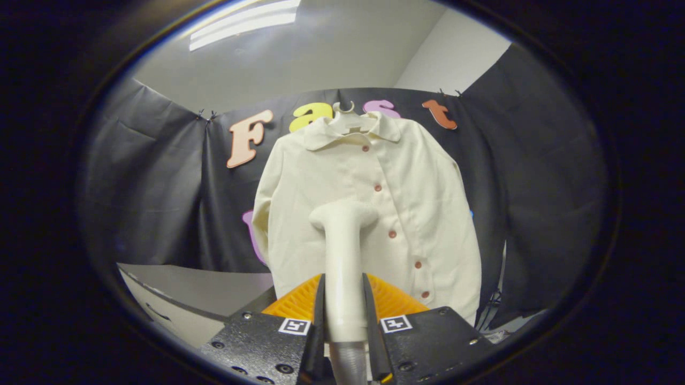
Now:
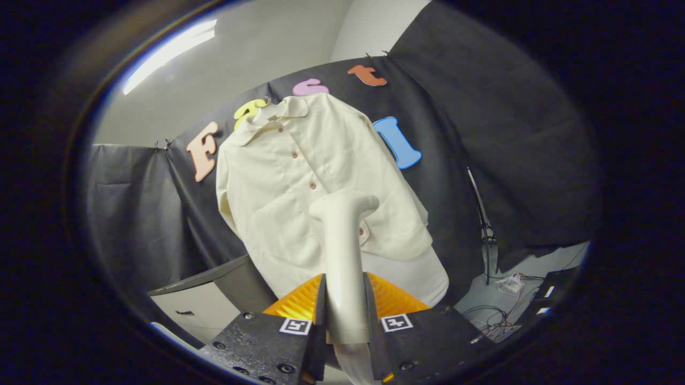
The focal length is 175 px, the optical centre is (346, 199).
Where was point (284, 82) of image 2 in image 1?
[355, 95]
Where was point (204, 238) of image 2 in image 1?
[210, 231]
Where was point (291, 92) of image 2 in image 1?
[361, 107]
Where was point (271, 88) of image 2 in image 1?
[340, 96]
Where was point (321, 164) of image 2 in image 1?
[407, 209]
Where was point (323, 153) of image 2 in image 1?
[411, 196]
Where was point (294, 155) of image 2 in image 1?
[377, 187]
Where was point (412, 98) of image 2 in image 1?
[478, 151]
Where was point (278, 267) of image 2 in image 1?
hidden
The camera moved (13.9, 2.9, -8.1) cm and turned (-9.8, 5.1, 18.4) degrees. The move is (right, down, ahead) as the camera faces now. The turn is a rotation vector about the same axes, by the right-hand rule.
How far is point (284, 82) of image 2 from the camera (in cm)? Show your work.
Match in image 1: (355, 95)
Lens distortion: too large to triangulate
Depth ≈ 80.8 cm
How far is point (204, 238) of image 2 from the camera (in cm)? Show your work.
Match in image 1: (210, 231)
Lens distortion: too large to triangulate
Depth ≈ 64.5 cm
